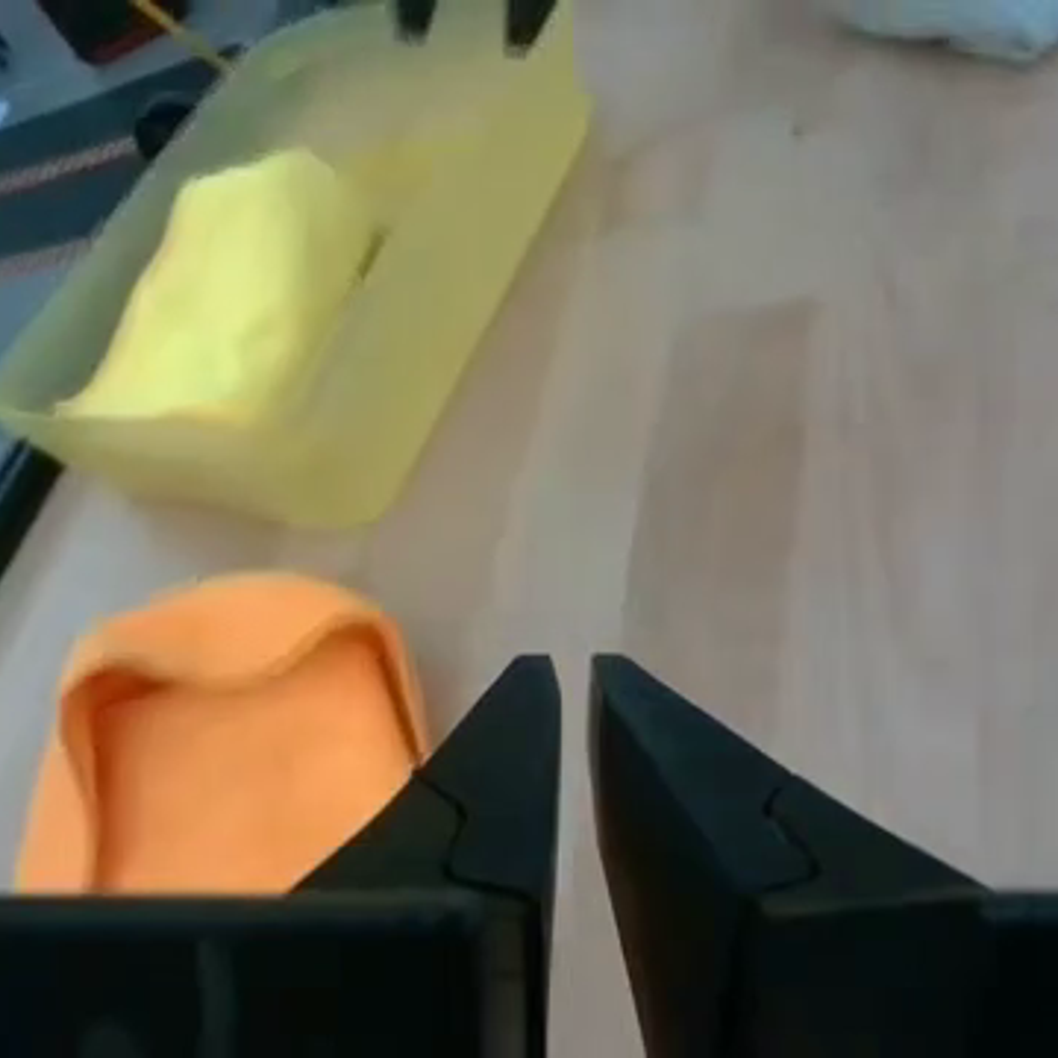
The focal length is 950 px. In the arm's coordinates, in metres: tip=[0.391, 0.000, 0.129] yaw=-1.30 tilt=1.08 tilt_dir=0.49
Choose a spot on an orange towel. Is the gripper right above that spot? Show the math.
Orange towel: pixel (239, 736)
Going straight down, the gripper lands at: (777, 993)
Gap right in the image ≈ -0.131 m
Gap up in the image ≈ 0.074 m
Image right, in the arm's axes = (cos(yaw), sin(yaw)) = (cos(-1.30), sin(-1.30)) = (0.267, -0.964)
Image up, in the arm's axes = (-sin(yaw), cos(yaw)) = (0.964, 0.267)
Move = gap right × image right + gap up × image up = -0.131 × (0.267, -0.964) + 0.074 × (0.964, 0.267) = (0.036, 0.146) m
New position = tip + move = (0.391, 0.000) + (0.036, 0.146) = (0.427, 0.146) m
Length of the move = √(0.036² + 0.146²) = 0.150 m
Lined up (within 0.02 m)? 0.150 ≥ 0.02, so no
